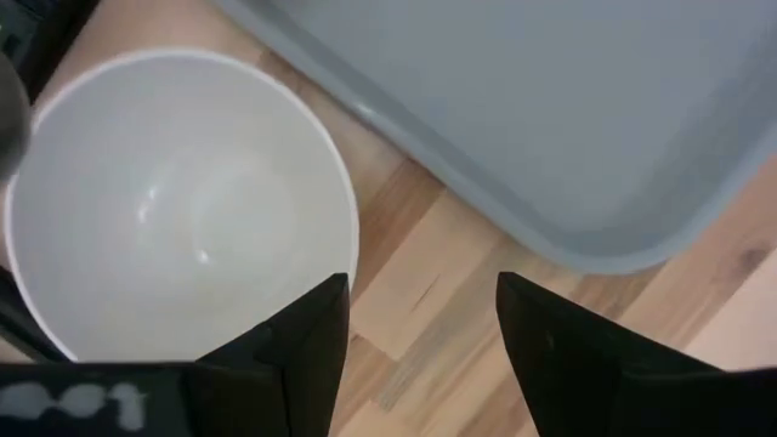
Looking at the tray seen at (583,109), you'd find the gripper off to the left in this shot.
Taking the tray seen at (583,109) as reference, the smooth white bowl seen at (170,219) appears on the left side in the photo.
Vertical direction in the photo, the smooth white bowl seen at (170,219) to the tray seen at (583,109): up.
